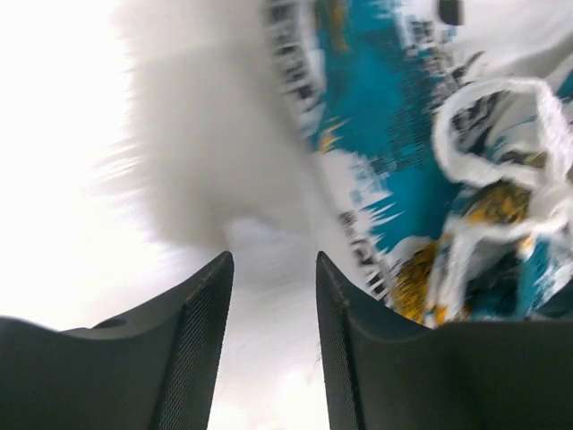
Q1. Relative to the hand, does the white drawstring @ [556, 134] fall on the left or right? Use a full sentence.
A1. To bring the tool in line with the white drawstring @ [556, 134], nudge it right.

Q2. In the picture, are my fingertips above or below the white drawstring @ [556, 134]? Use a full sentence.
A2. In the picture, the fingertips are below the white drawstring @ [556, 134].

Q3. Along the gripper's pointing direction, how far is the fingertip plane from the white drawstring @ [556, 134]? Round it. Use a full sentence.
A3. The remaining forward travel before the fingers are even with the white drawstring @ [556, 134] is 0.01 m.

